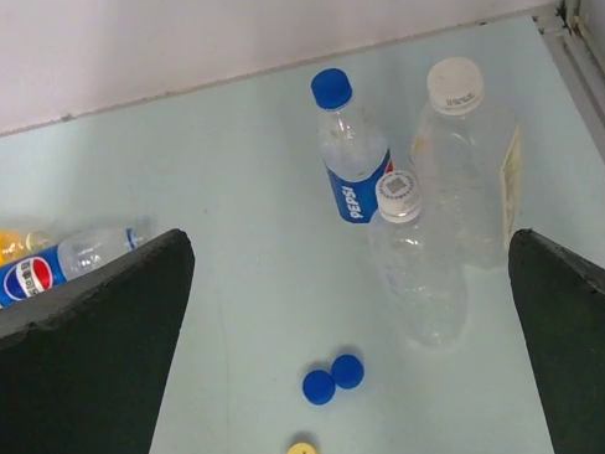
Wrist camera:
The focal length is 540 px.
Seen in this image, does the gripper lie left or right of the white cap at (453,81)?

left

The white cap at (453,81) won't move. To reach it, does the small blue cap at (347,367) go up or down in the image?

up

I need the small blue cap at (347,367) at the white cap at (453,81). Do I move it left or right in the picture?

right

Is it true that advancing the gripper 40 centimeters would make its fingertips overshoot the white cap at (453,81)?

Yes.

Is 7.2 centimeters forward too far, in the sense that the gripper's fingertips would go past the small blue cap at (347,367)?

No.

